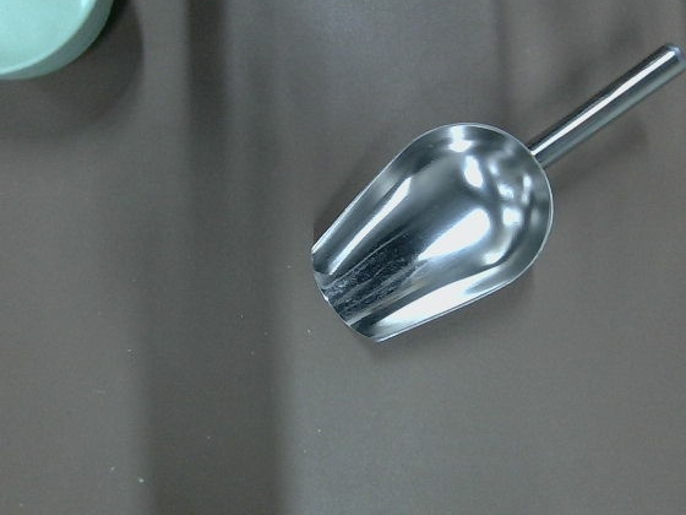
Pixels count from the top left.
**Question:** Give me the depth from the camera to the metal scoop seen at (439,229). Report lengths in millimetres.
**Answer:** Its depth is about 336 millimetres.

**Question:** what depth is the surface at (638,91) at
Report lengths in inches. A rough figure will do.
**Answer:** About 12 inches from the camera.

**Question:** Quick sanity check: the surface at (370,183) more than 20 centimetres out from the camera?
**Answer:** yes

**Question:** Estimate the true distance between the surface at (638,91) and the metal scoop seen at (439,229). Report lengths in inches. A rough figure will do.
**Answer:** My estimate is 5 inches.

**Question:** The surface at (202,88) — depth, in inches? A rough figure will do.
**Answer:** About 14 inches.

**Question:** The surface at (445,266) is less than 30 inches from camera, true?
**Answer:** yes

